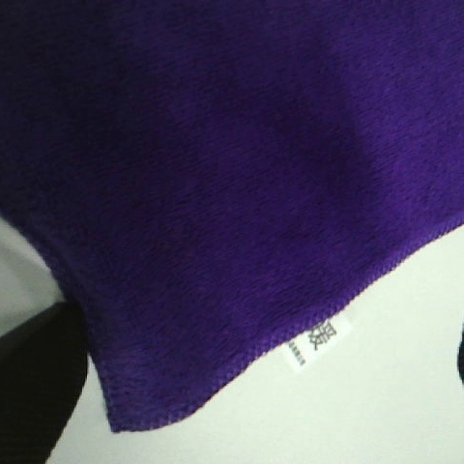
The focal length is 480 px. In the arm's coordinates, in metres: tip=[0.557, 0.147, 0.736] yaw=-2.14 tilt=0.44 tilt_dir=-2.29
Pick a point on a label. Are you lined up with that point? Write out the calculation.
Label: at (317, 340)
Going straight down, the gripper lands at: (250, 306)
Offset right in the image ~ 0.025 m
Offset up in the image ~ -0.023 m
Image right, in the arm's axes = (cos(yaw), sin(yaw)) = (cos(-2.14), sin(-2.14)) = (-0.539, -0.842)
Image up, in the arm's axes = (-sin(yaw), cos(yaw)) = (0.842, -0.539)
Move = offset right * image right + offset up * image up = 0.025 * (-0.539, -0.842) + (-0.023) * (0.842, -0.539) = (-0.033, -0.009) m
New position = tip + move = (0.557, 0.147) + (-0.033, -0.009) = (0.524, 0.138) m
Length of the move = sqrt((-0.033)**2 + (-0.009)**2) = 0.034 m
Lined up (within 0.02 m)? 0.034 >= 0.02, so no
